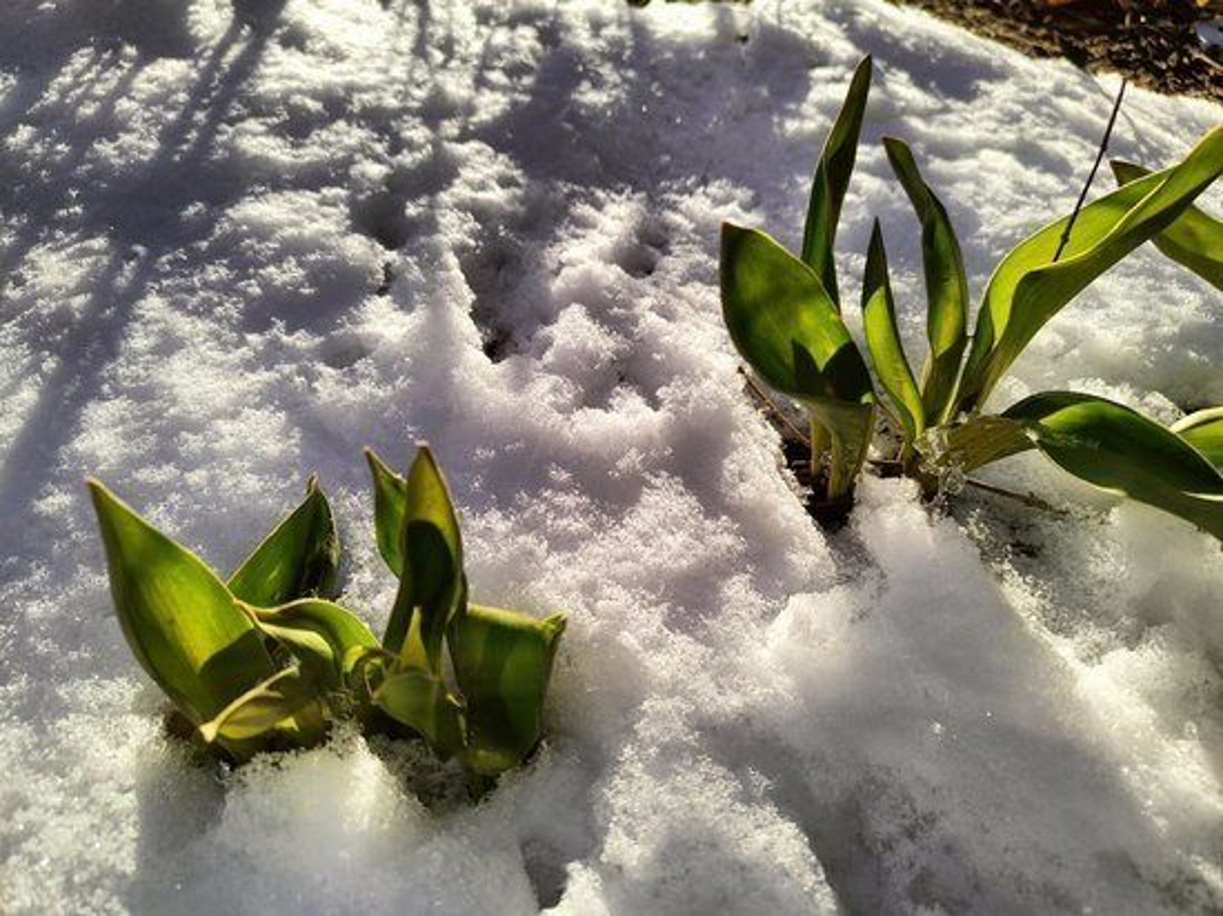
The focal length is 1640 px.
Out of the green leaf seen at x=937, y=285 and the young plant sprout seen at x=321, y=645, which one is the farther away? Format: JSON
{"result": "green leaf"}

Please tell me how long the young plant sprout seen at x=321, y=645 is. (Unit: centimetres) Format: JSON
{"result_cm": 14.4}

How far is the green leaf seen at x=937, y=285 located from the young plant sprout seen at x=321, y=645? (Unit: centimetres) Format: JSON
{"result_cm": 27.3}

